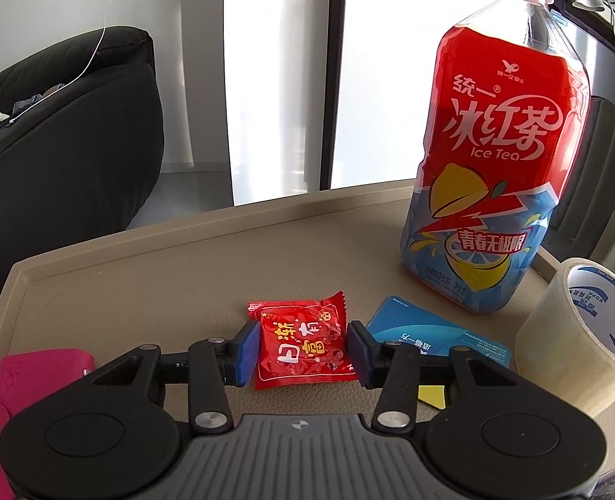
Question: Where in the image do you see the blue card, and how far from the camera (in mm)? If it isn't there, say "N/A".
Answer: 437,341, 168 millimeters

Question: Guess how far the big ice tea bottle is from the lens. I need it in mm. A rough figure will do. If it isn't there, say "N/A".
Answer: 139 millimeters

